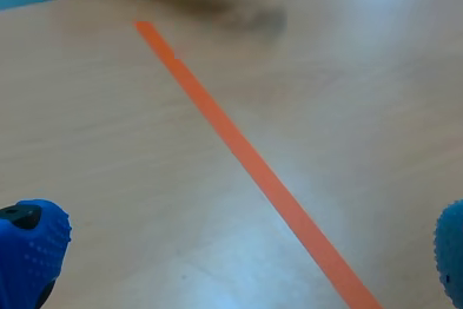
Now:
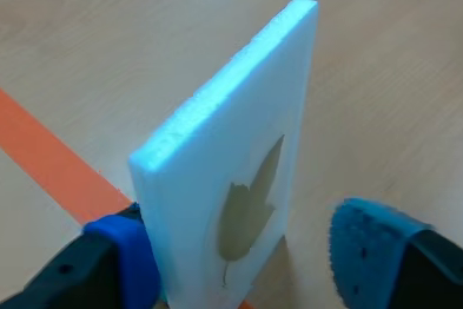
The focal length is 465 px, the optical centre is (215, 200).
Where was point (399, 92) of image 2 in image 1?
[447, 183]
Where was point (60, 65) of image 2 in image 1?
[269, 125]
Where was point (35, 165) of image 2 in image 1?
[252, 170]
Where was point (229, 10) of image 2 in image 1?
[365, 116]
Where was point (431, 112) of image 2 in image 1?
[461, 197]
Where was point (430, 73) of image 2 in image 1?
out of view
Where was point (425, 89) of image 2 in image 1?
out of view
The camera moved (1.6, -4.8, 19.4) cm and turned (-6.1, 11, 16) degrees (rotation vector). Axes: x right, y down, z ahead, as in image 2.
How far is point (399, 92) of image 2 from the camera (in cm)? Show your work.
Same point in image 1: (447, 183)
Lens distortion: small
Without the rotation = (447, 183) rotated by (6.1, -11, -16) degrees = (329, 88)
Shift in x = 329 - 399 = -70 px
Pixels from centre = 329 - 215 = 114 px
Depth = (focal length * move right - pixels from centre * move ahead) / shift = (465 * 1.6 - 114 * 19.4) / (-70) = (744 - 2211.6) / (-70) = -1467.6 / (-70) = 21.0 cm
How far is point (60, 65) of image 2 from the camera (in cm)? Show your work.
Same point in image 1: (269, 125)
Lens distortion: small
Without the rotation = (269, 125) rotated by (6.1, -11, -16) degrees = (150, 74)
Shift in x = 150 - 60 = 90 px
Pixels from centre = 150 - 215 = -65 px
Depth = (focal length * move right - pixels from centre * move ahead) / shift = (465 * 1.6 - (-65) * 19.4) / 90 = (744 - (-1261)) / 90 = 2005 / 90 = 22.3 cm
